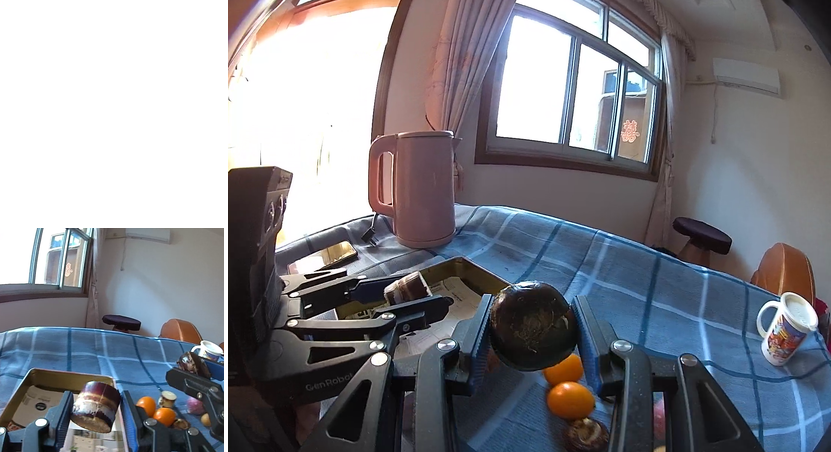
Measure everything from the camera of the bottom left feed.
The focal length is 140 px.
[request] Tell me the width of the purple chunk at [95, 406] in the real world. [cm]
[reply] Approx. 3.0 centimetres.
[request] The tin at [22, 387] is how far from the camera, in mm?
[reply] Approx. 200 millimetres.
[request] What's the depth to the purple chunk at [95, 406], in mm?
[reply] Approx. 92 millimetres.
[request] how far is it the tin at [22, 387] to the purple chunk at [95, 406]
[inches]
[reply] Approx. 6.2 inches.
